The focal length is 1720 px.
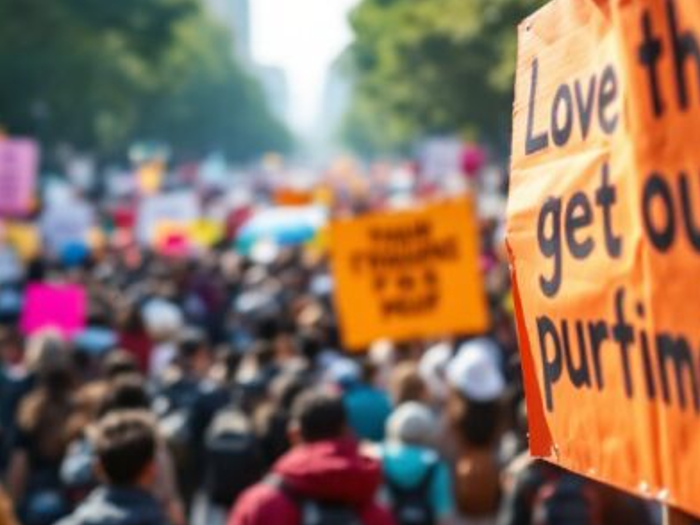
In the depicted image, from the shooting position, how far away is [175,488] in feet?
27.1

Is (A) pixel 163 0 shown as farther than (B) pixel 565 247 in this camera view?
Yes

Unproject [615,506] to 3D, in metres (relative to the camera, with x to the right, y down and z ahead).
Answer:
(0.98, 0.90, 6.39)

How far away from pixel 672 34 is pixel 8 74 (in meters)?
56.3

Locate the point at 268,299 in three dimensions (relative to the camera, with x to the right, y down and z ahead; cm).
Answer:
(-68, 30, 1425)

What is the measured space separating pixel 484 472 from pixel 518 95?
5.80m

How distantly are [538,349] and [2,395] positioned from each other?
26.4 feet

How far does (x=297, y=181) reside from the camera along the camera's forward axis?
2414 inches

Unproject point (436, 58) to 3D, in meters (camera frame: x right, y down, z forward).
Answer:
(2.82, -6.66, 55.94)

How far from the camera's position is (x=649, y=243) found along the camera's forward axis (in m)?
2.75

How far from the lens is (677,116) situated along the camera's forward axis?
2616mm

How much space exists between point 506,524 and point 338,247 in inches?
178

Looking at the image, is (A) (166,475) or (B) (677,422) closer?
(B) (677,422)

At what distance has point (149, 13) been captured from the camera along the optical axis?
55929mm

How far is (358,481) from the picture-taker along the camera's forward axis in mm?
5378

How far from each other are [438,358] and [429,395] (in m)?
1.04

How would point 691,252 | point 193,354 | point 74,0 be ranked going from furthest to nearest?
point 74,0 → point 193,354 → point 691,252

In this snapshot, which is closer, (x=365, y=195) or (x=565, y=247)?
(x=565, y=247)

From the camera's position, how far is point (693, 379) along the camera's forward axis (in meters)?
2.61

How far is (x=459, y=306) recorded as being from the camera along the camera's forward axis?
10.6 meters

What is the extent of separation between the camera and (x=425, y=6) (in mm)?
56306

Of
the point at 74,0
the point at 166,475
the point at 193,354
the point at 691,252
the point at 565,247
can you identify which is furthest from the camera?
the point at 74,0

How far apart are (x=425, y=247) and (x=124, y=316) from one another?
107 inches
